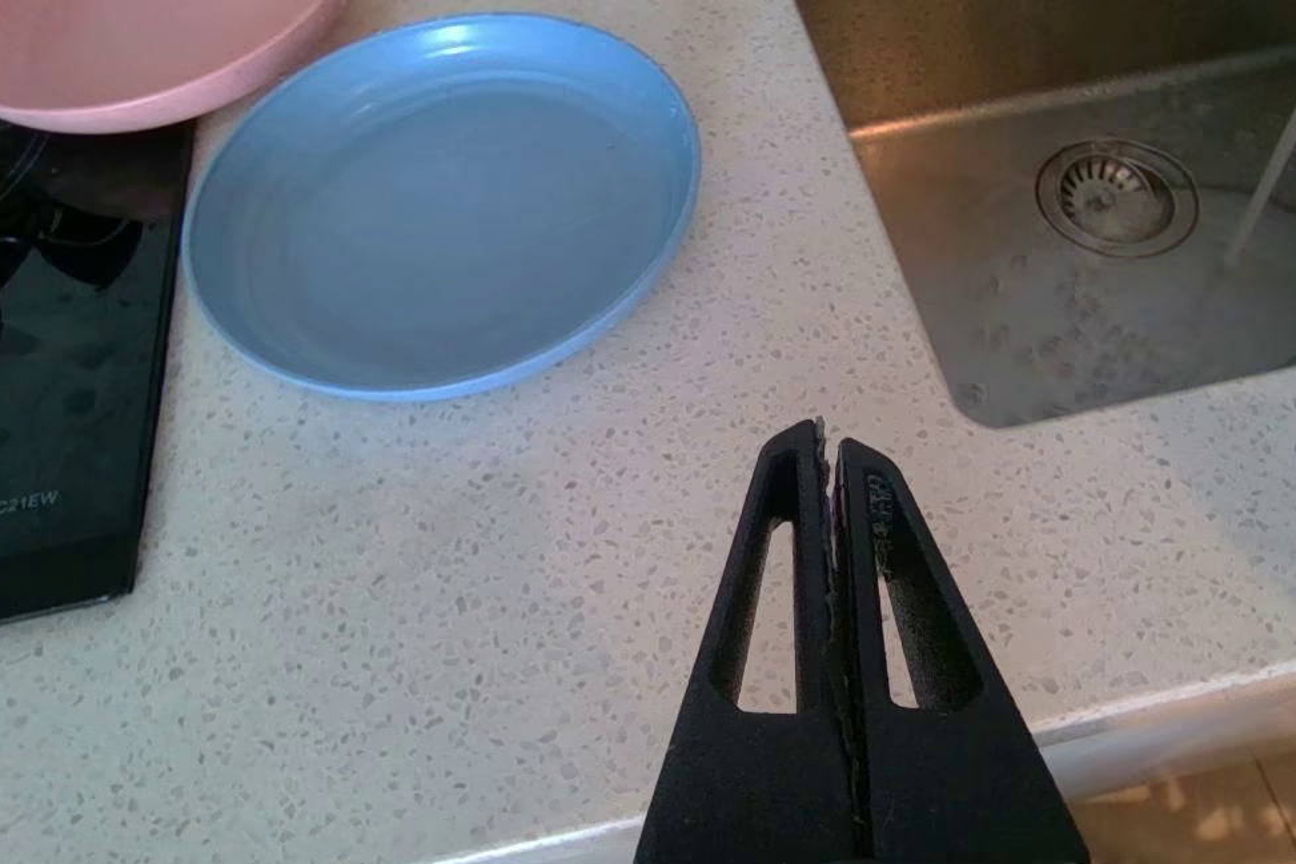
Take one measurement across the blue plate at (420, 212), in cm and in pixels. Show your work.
True size ≈ 20.8 cm
Opposite edges: (185, 262), (700, 155)
Apparent size = √((700 − 185)² + (262 − 155)²) = 526 px
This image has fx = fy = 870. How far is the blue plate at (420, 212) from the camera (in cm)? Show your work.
Distance from the camera = focal length × true size / apparent size = 870 × 20.8 / 526 = 34.4 cm
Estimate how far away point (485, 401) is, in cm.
32.0
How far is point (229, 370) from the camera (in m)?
0.33
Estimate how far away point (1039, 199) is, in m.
0.61
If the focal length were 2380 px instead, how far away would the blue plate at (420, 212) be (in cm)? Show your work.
Distance from the camera = focal length × true size / apparent size = 2380 × 20.8 / 526 = 94.1 cm
